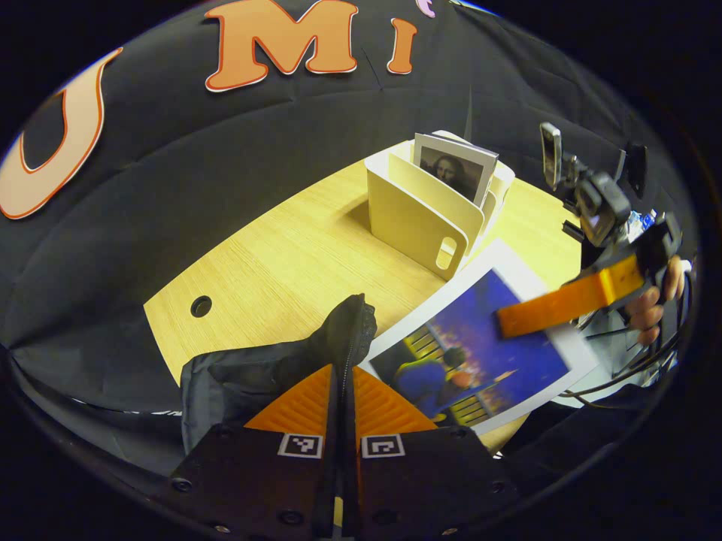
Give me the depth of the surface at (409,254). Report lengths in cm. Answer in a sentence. That's 48.9 cm.
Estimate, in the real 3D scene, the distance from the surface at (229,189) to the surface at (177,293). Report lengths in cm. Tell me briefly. Straight line: 30.0 cm.
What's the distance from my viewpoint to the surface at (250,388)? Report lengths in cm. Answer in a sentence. I'd estimate 25.9 cm.
